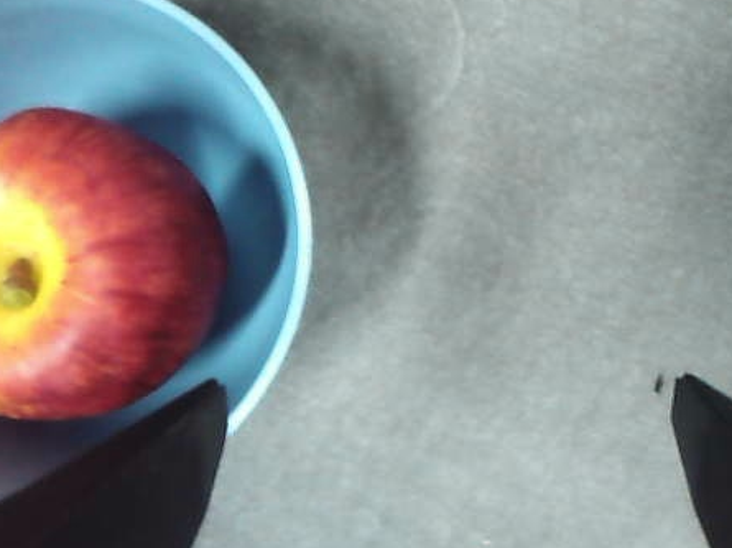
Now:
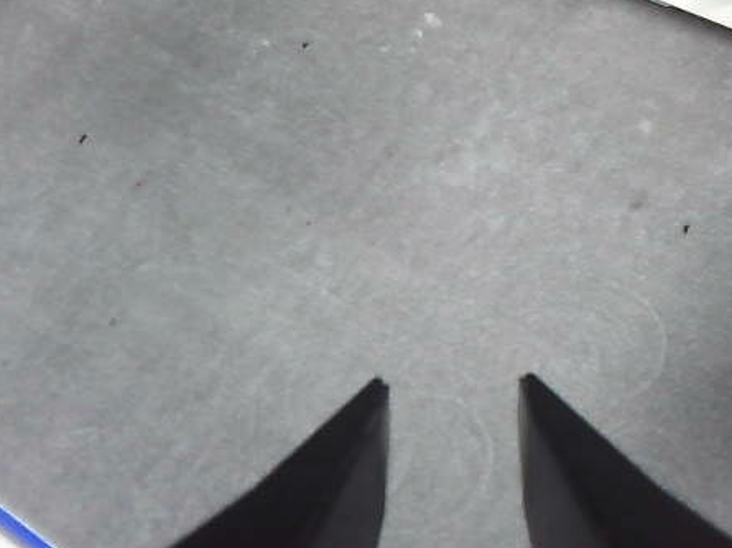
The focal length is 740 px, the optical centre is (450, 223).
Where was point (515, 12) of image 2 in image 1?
out of view
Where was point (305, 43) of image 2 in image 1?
out of view
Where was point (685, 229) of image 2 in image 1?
out of view
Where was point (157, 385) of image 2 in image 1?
out of view
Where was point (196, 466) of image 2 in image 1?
out of view
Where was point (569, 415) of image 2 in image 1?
on the gripper
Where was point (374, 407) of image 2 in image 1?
on the gripper
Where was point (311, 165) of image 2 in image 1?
out of view
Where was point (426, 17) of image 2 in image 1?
out of view
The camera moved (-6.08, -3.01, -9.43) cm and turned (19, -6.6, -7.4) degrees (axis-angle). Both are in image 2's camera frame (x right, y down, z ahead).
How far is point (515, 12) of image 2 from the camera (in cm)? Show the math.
Match in image 1: out of view, so can't triangulate
Depth ≈ 39.1 cm
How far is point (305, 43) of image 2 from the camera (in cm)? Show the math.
Match in image 1: out of view, so can't triangulate
Depth ≈ 39.3 cm
